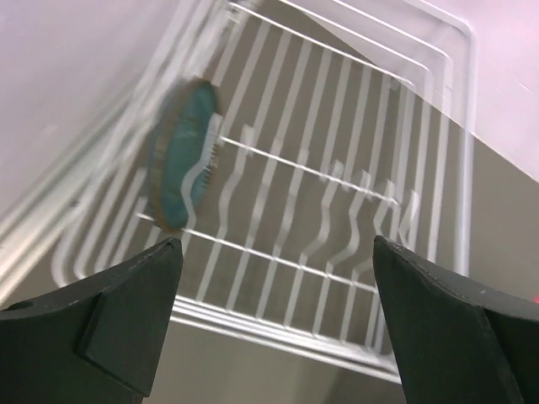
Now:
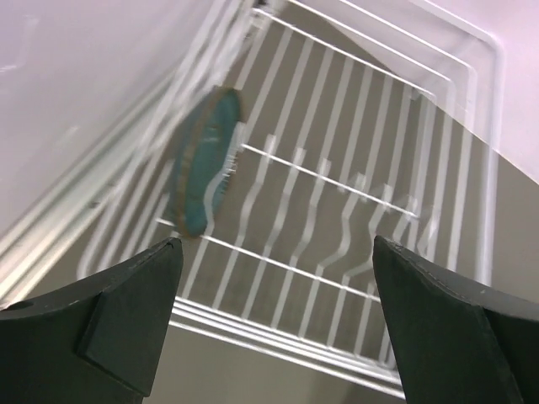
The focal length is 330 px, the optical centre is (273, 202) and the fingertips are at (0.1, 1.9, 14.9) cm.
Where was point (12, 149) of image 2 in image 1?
out of view
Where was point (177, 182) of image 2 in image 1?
[153, 174]
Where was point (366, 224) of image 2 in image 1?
[346, 211]
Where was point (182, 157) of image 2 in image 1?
[155, 148]
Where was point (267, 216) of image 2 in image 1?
[246, 207]
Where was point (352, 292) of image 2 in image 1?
[336, 280]
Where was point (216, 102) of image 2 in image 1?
[190, 93]
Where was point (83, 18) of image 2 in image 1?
[54, 15]
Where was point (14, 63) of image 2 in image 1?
out of view
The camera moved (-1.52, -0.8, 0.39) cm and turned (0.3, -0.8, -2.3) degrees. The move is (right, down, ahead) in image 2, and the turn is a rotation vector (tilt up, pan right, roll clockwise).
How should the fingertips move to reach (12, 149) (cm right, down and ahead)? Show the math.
Match in image 1: out of view, so can't triangulate
Estimated depth ≈ 26.2 cm
Right of the camera ≈ -21.1 cm
Down from the camera ≈ -4.3 cm
Offset = (right, down, depth) - fingertips = (-21.1, -4.3, 26.2) - (0.1, 1.9, 14.9) = (-21.2, -6.2, 11.3) cm
Is that point where the fingertips would close? no
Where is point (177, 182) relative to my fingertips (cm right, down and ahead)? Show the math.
Match in image 1: (153, 174)
Lens distortion: small
Without the rotation = (153, 174) rotated by (-0.3, 0.8, 2.3) degrees = (159, 171)
Parallax in x = 159 - 177 = -18 px
Pixels from centre = 159 - 273 = -114 px
Depth = (focal length × move right - pixels from centre × move ahead) / parallax = (330 × (-1.52) - (-114) × 0.39) / (-18) = (-501.6 - (-44.46)) / (-18) = -457.14 / (-18) = 25.4 cm
Right of the camera = (x - centre x) × depth / focal length = (177 - 273) × 25.4 / 330 = -7.4 cm
Down from the camera = (y - centre y) × depth / focal length = (182 - 202) × 25.4 / 330 = -1.5 cm
Offset = (right, down, depth) - fingertips = (-7.4, -1.5, 25.4) - (0.1, 1.9, 14.9) = (-7.5, -3.4, 10.5) cm
Is that point where the fingertips would close? no
